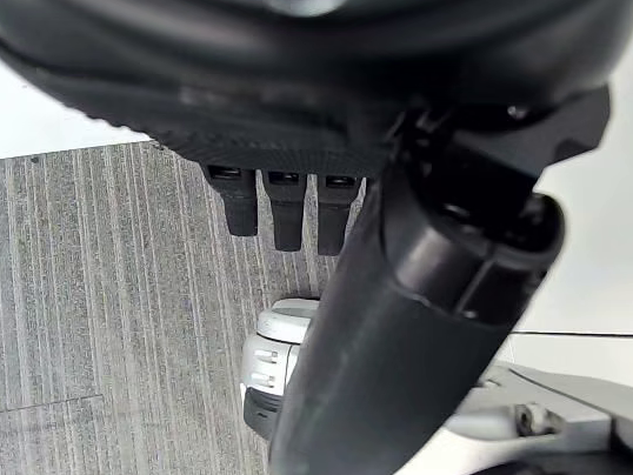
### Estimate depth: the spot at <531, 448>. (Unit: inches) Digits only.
2.7

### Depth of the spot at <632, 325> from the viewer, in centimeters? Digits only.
30.1

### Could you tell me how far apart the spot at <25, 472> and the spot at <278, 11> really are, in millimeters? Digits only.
825

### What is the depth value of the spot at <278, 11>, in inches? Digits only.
1.7

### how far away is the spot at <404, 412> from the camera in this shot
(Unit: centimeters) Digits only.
6.1

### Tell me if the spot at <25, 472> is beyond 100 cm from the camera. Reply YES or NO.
NO

